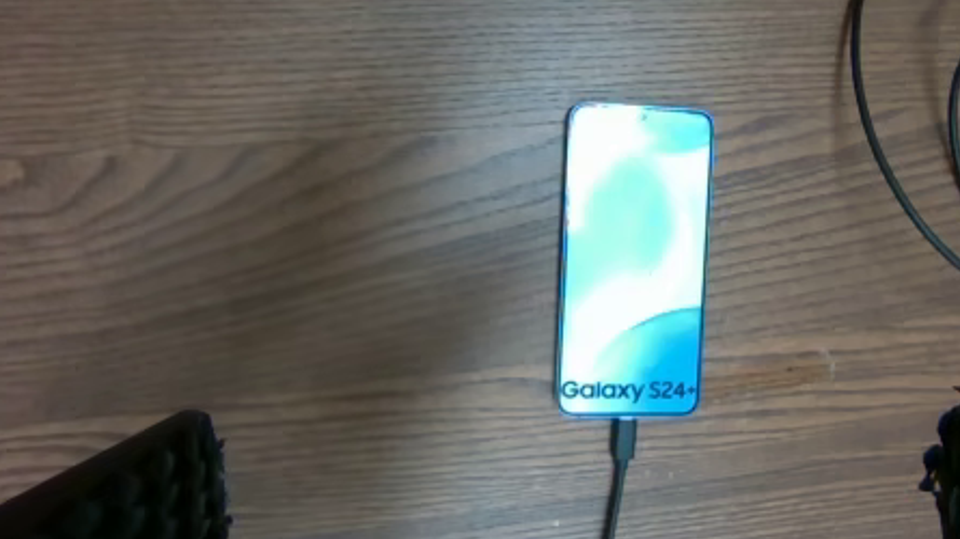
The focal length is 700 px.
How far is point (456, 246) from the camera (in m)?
0.349
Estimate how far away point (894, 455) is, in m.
0.391
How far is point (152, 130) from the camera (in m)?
0.325
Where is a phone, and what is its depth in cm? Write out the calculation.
Pixel: (637, 160)
Opposite edges: (625, 414), (642, 106)
Size in pixels = √((642 − 625)² + (414 − 106)²) = 308 px
Actual size ≈ 15.6 cm
Distance = focal length × actual size ÷ size in pixels = 700 × 15.6 ÷ 308 = 35.5 cm
